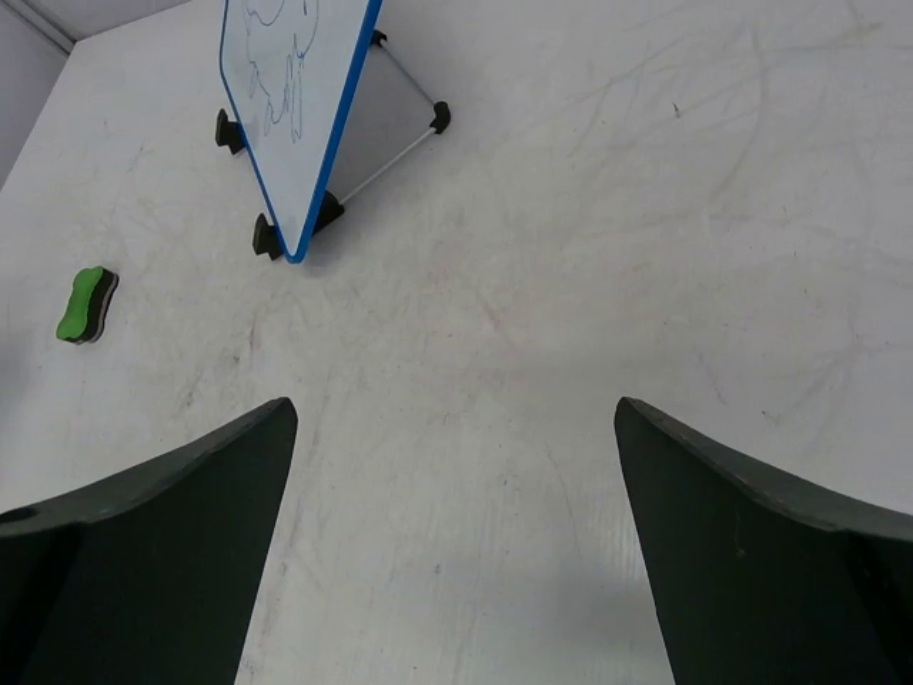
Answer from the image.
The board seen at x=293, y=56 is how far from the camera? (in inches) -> ~14.6 inches.
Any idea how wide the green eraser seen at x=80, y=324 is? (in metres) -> ~0.034 metres.
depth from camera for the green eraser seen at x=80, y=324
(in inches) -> ~19.4 inches.
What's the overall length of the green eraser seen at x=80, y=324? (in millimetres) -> ~74 millimetres.
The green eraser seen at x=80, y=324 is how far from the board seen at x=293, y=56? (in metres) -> ~0.310 metres.
